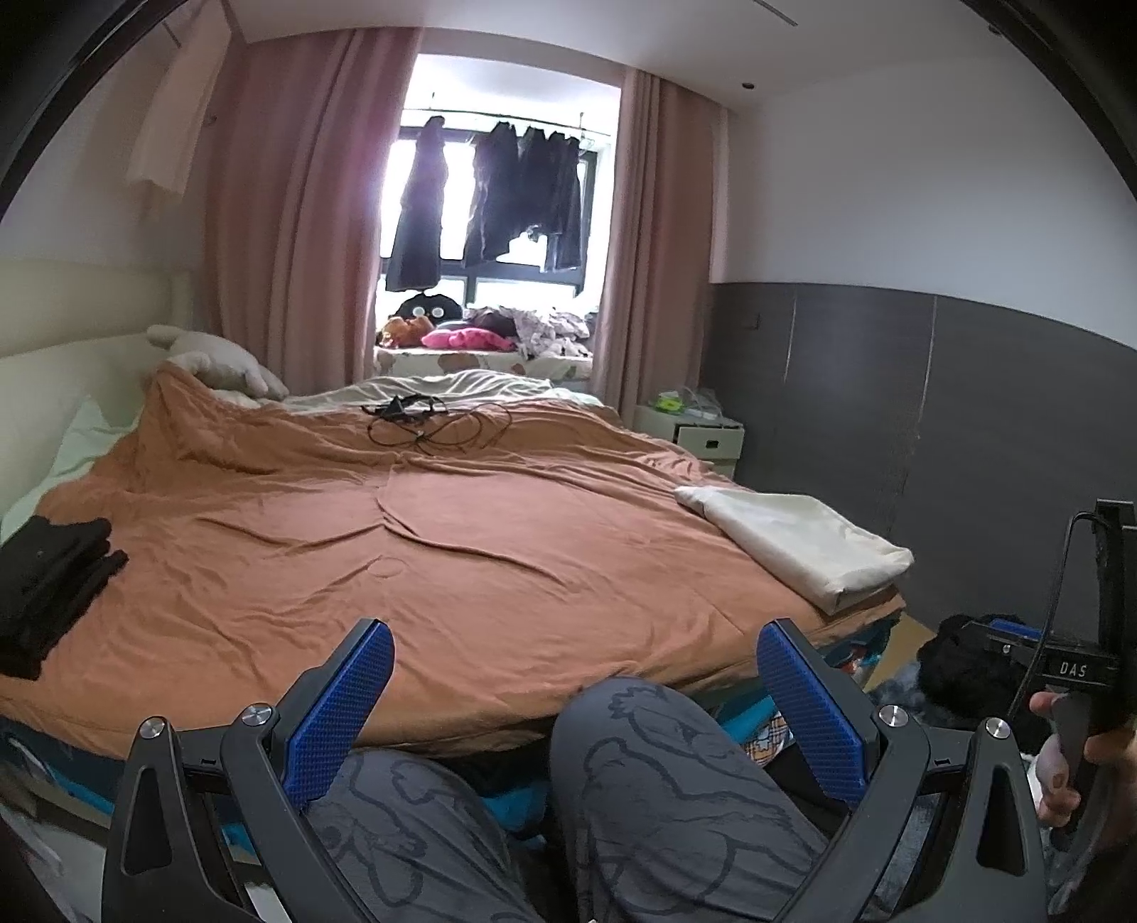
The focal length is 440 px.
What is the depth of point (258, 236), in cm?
130.8
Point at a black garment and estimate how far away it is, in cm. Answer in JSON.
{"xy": [416, 254], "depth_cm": 201.3}
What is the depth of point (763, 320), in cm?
192.7
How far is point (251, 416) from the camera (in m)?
0.982
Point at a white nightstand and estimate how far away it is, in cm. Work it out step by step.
Position in the image: (716, 444)
Edges: (634, 415), (740, 452)
Span in pixels = √((740 - 634)² + (452 - 415)²) = 112 px
Actual span ≈ 57.8 cm
Distance = focal length × actual span / span in pixels = 440 × 57.8 / 112 = 227.1 cm
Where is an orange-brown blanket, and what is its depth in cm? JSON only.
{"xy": [534, 562], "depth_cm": 63.5}
